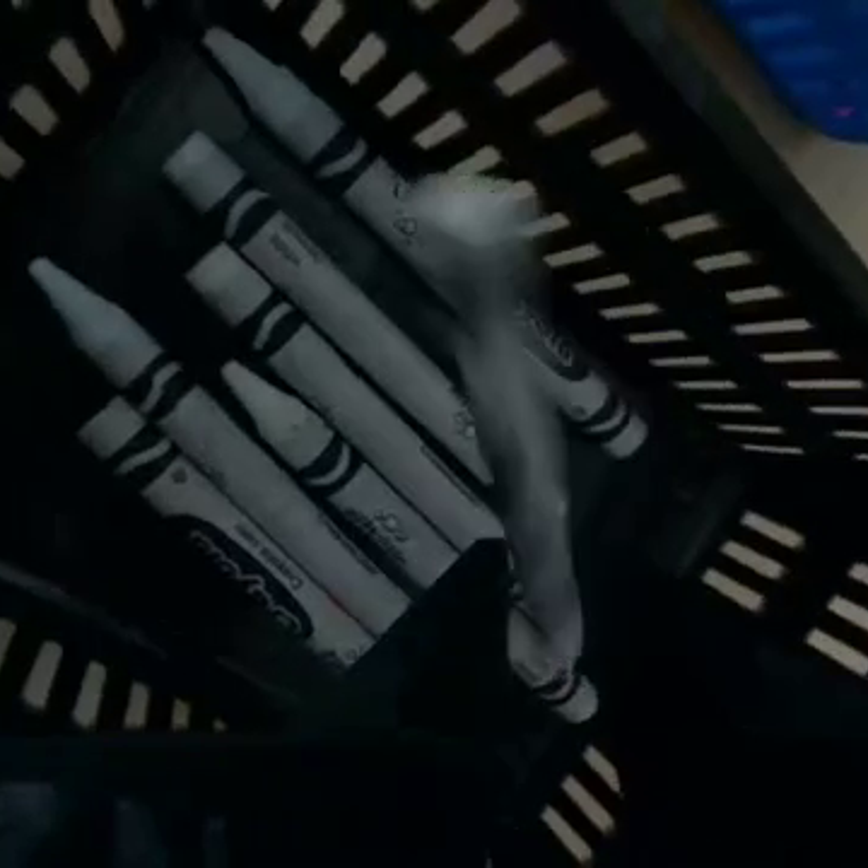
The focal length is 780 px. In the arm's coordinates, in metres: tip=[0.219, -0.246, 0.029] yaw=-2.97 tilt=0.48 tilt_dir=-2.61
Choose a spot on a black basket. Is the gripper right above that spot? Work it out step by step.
Black basket: at (808, 534)
Where the gripper would land: (481, 533)
Offset right in the image ≈ 0.058 m
Offset up in the image ≈ -0.004 m
Image right, in the arm's axes = (cos(yaw), sin(yaw)) = (cos(-2.97), sin(-2.97)) = (-0.985, -0.171)
Image up, in the arm's axes = (-sin(yaw), cos(yaw)) = (0.171, -0.985)
Move = offset right × image right + offset up × image up = 0.058 × (-0.985, -0.171) + (-0.004) × (0.171, -0.985) = (-0.058, -0.006) m
Goal = tip + move = (0.219, -0.246) + (-0.058, -0.006) = (0.161, -0.252) m
Distance to move = √((-0.058)² + (-0.006)²) = 0.058 m
Lined up (within 0.02 m)? 0.058 ≥ 0.02, so no
